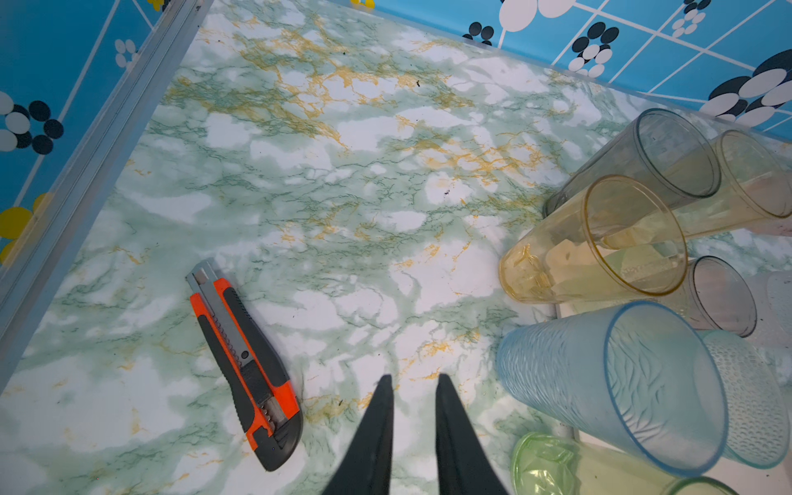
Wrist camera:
Lateral shift needed to align the end effector with the box cutter? Reply in plain English.
Answer:
I'd say 12.8 centimetres left.
What lateral offset do the fingertips have to make up to be aligned with the green tumbler? Reply in plain English.
Answer:
12.8 centimetres right.
Distance from the jaw tips to the box cutter along the approach axis? Reply in plain English.
Answer:
It's 9.2 centimetres.
How far does the hand need to go straight ahead to be even with the green tumbler? Reply in plain English.
Answer:
About 6.9 centimetres.
Seen from my wrist camera, is the green tumbler above or below my line, and how far? Reply in plain English.
Answer:
Roughly 19.9 centimetres down.
